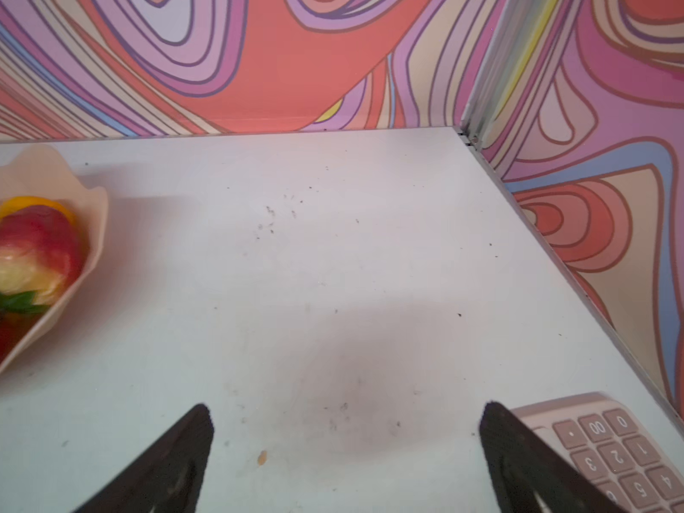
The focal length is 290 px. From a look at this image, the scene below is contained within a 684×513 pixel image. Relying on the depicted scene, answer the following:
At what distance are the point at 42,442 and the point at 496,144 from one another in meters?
0.62

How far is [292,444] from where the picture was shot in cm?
20.2

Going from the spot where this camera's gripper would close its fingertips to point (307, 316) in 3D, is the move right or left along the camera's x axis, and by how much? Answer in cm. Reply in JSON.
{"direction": "left", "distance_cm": 3.1}

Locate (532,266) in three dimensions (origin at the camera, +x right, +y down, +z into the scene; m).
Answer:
(0.206, 0.011, 0.311)

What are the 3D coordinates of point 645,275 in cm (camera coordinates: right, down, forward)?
(30.8, 1.8, 29.1)

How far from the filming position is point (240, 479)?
0.19 m

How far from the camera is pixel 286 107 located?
1.451 feet

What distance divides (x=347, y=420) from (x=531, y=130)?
1.436 feet

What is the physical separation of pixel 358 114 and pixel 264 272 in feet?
1.03

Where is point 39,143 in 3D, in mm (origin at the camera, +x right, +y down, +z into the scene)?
(-419, -148, 399)

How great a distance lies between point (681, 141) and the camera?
0.840 feet

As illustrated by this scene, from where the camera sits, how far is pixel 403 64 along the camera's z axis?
0.43 meters

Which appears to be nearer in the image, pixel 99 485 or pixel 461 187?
pixel 99 485

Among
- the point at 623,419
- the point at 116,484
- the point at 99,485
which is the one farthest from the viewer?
the point at 623,419

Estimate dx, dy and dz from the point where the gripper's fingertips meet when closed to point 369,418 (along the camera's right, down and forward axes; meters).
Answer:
(0.021, 0.063, 0.120)

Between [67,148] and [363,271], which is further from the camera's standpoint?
[67,148]

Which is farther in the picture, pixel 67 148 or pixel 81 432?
pixel 67 148

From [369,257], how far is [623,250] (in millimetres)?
275

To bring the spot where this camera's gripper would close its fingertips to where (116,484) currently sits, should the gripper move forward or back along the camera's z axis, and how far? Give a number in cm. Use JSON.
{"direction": "back", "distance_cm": 3.0}

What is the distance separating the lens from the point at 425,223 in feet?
1.11

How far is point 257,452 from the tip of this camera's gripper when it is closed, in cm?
14.0

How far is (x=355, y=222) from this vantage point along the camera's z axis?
1.093ft

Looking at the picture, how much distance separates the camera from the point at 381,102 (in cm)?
46.2

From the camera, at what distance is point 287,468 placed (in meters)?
0.19

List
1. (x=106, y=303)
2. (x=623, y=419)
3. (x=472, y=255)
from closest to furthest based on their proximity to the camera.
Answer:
(x=623, y=419)
(x=106, y=303)
(x=472, y=255)

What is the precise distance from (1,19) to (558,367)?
66.6cm

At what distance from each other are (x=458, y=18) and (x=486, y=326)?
394 mm
